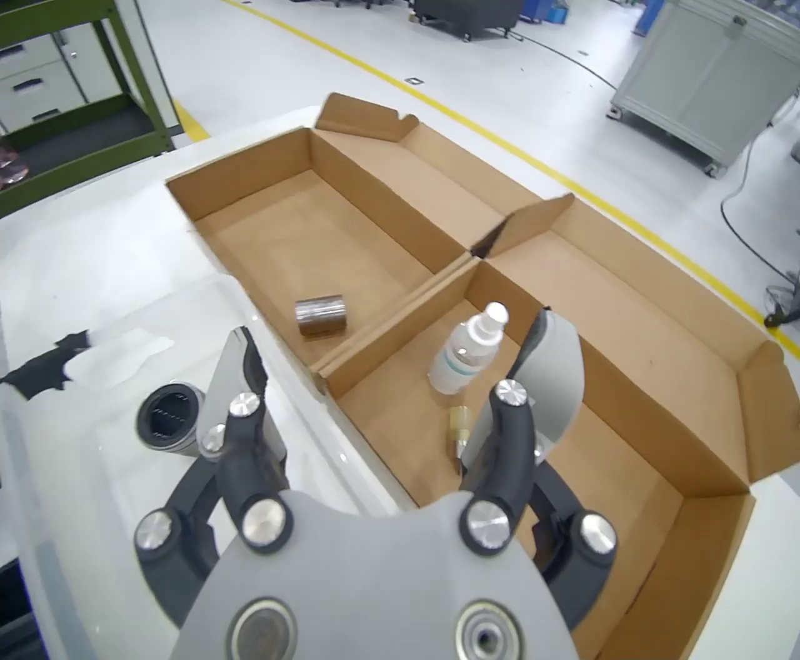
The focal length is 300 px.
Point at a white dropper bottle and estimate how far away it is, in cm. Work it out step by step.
Pixel: (470, 349)
Endpoints: (450, 334), (491, 361)
Size in pixels = sqrt((491 - 450)**2 + (361 - 334)**2) = 49 px
Physical size ~ 3.7 cm
Depth = focal length * physical size / size in pixels = 300 * 3.7 / 49 = 22.7 cm
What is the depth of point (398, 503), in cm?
25.7
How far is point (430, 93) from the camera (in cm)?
194.4
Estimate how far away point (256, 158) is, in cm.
41.1
